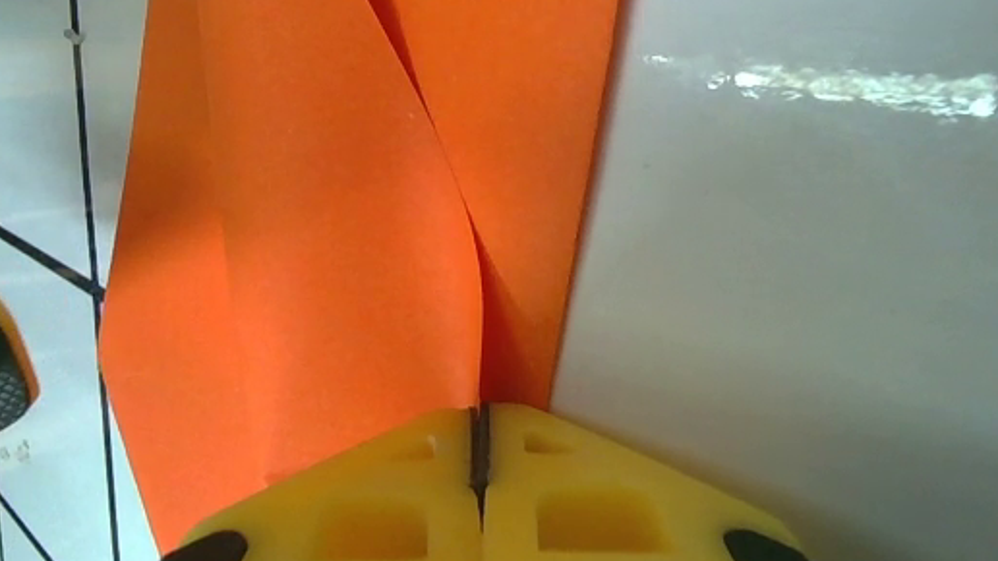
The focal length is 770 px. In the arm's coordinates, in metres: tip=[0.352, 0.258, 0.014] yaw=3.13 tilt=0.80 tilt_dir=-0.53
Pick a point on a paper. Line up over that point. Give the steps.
Paper: pixel (378, 35)
Spot straight below the gripper: (500, 441)
Error right in the picture ≈ -0.011 m
Error up in the picture ≈ 0.050 m
Picture right, in the arm's axes = (cos(yaw), sin(yaw)) = (cos(3.13), sin(3.13)) = (-1.000, 0.012)
Picture up, in the arm's axes = (-sin(yaw), cos(yaw)) = (-0.012, -1.000)
Move = error right × picture right + error up × picture up = -0.011 × (-1.000, 0.012) + 0.050 × (-0.012, -1.000) = (0.010, -0.050) m
Target = tip + move = (0.352, 0.258) + (0.010, -0.050) = (0.362, 0.208) m
Distance to move = √(0.010² + (-0.050)²) = 0.051 m
Lined up already (within 0.02 m)? 0.051 ≥ 0.02, so no
